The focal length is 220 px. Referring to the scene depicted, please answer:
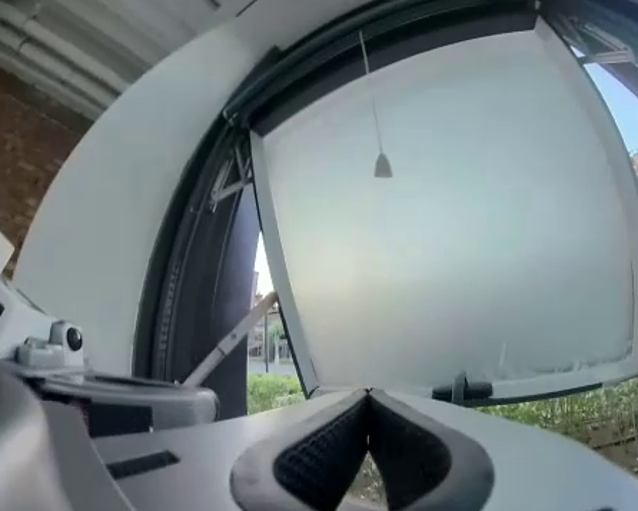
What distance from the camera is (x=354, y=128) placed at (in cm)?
46.3

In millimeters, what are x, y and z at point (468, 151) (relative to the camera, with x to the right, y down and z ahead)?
(266, -207, 326)

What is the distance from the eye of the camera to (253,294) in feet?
1.804

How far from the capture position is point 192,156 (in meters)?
0.515

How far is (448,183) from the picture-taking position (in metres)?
0.350

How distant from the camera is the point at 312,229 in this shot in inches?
20.63

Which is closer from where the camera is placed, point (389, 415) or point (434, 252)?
point (389, 415)

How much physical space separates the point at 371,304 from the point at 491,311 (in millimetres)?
241

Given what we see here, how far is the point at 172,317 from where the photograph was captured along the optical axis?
13.48 inches

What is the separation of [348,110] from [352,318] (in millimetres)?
485

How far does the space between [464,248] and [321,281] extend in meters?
0.320

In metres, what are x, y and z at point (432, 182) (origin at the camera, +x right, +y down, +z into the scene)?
(0.209, -0.145, 0.367)

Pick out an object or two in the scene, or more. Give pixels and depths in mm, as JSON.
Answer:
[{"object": "small weight", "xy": [382, 166], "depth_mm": 425}]

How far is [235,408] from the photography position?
43.8 cm

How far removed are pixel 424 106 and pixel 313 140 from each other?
26.9 centimetres

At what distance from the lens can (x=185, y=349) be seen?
0.350 m

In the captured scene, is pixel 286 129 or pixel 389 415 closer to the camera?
pixel 389 415

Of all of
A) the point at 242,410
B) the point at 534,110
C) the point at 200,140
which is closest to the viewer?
the point at 534,110
